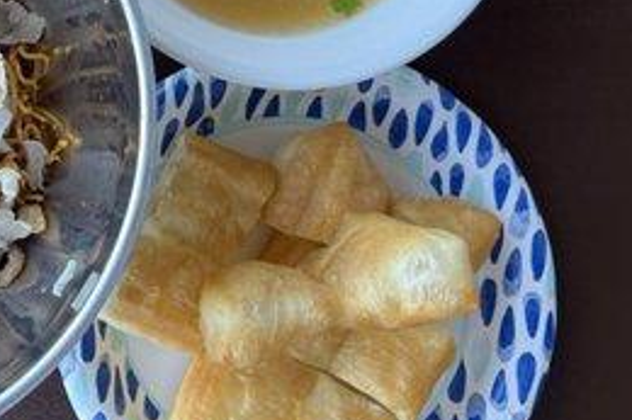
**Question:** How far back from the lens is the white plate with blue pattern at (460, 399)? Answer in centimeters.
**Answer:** 72.2

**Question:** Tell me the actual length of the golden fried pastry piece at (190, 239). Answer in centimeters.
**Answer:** 6.9

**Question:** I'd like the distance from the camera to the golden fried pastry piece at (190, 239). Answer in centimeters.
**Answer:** 69.7

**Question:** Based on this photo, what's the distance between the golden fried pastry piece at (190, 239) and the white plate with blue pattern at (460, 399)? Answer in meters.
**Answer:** 0.114

